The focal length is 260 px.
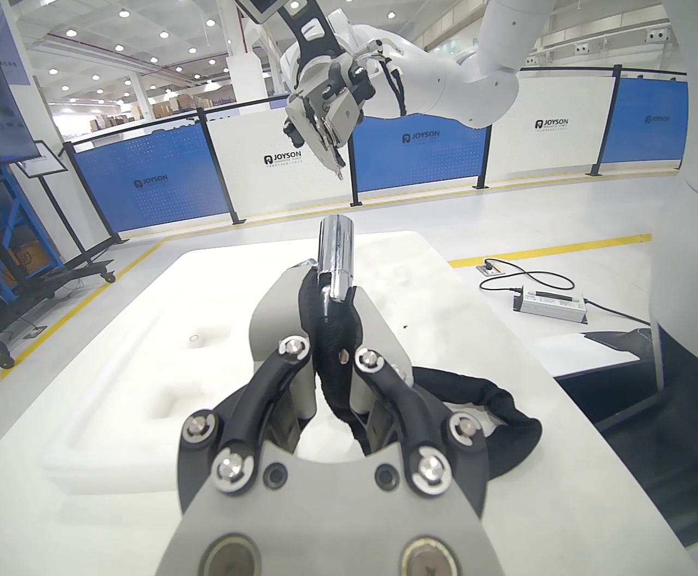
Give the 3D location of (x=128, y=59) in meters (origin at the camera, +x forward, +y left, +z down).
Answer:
(3.731, 3.239, -3.697)

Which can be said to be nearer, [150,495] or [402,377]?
[402,377]

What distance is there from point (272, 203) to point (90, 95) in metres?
3.31

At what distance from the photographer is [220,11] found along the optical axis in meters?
3.38

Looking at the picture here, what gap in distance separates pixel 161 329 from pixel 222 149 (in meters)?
3.02

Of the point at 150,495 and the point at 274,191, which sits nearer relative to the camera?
the point at 150,495

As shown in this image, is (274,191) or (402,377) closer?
(402,377)

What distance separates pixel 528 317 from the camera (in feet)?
3.77

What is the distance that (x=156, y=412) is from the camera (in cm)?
23.5

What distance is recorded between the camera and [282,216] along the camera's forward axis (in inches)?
121.02

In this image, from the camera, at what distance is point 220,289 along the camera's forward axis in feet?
1.35

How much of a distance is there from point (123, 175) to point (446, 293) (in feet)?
12.13

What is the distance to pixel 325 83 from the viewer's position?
0.724 feet

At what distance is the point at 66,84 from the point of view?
3.05m

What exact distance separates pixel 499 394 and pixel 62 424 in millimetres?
393

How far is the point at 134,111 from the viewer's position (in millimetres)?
3830

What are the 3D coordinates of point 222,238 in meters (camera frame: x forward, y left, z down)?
(2.727, 1.167, -0.571)
